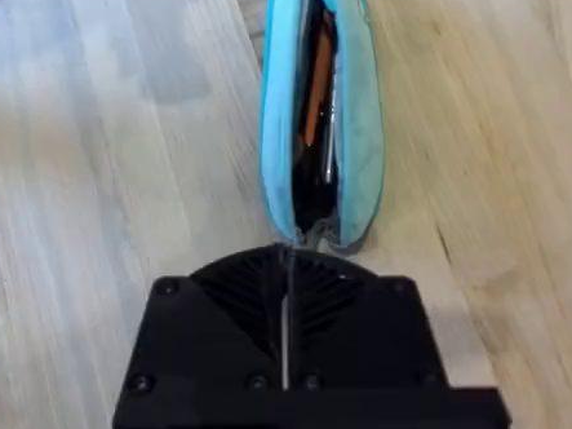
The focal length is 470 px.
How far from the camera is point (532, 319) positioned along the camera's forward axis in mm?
343

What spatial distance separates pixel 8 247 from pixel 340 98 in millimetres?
290

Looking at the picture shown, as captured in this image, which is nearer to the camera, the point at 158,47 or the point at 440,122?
the point at 440,122

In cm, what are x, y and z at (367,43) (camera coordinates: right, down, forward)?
(5.4, -11.4, 31.6)

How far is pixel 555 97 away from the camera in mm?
367

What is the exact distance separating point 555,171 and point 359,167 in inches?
6.64

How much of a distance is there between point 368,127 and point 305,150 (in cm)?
4.8

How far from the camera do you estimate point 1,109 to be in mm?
396

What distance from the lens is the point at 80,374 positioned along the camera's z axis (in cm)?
35.9

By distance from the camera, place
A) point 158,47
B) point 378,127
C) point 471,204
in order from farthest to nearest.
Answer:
point 158,47, point 471,204, point 378,127

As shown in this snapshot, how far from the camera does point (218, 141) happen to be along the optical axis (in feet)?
1.245

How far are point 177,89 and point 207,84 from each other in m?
0.025

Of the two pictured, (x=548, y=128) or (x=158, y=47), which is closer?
(x=548, y=128)

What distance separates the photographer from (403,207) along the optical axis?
0.362 metres

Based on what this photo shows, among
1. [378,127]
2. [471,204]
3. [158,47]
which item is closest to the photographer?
[378,127]

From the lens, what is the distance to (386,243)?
358 mm

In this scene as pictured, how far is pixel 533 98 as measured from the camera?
36.8 cm

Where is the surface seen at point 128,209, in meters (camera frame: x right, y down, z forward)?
(-0.126, -0.004, 0.376)

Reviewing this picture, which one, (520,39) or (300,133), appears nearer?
(300,133)

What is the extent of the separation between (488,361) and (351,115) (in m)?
0.204

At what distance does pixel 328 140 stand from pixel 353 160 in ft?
0.168

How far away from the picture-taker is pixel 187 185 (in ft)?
1.233

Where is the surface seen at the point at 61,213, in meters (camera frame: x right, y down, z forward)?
(-0.181, -0.001, 0.379)
